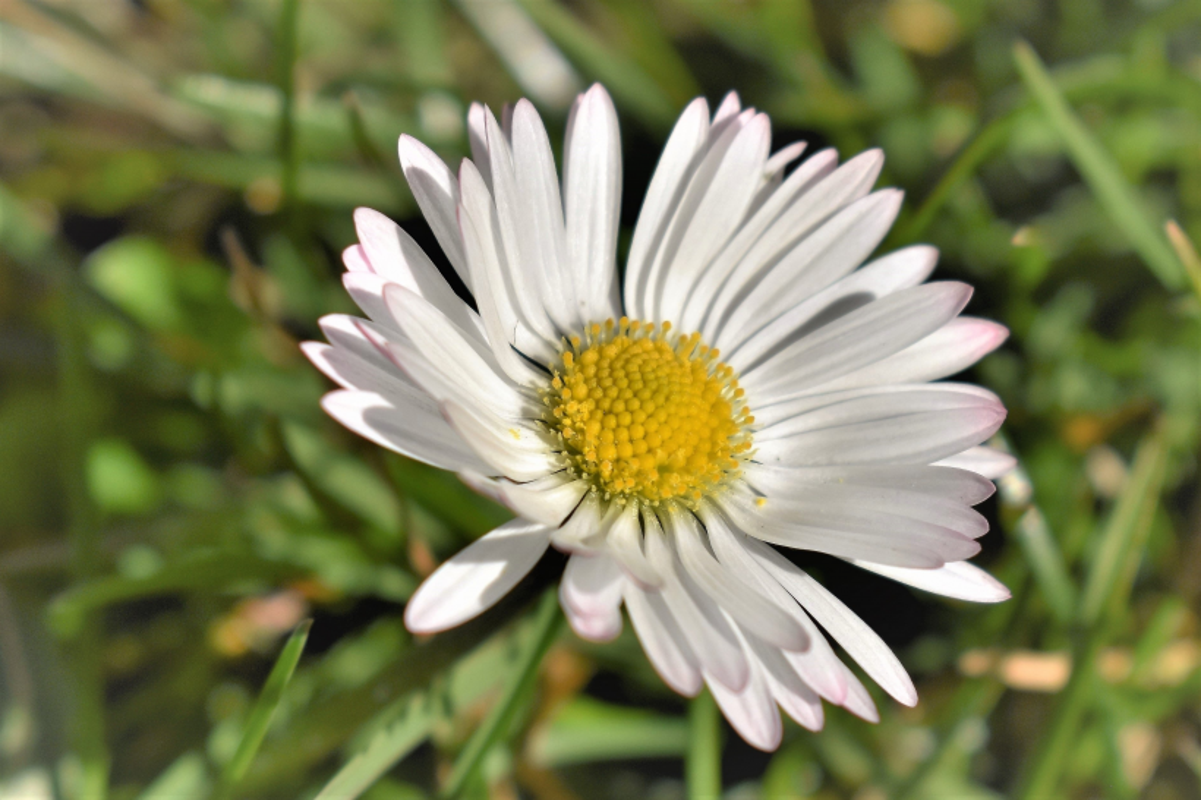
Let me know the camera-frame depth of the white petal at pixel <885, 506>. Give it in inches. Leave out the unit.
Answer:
1.3
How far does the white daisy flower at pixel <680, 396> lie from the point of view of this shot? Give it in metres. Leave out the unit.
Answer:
0.039
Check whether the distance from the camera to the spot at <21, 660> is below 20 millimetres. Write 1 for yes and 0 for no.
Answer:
0
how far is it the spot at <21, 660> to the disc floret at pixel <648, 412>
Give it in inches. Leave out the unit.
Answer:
1.0
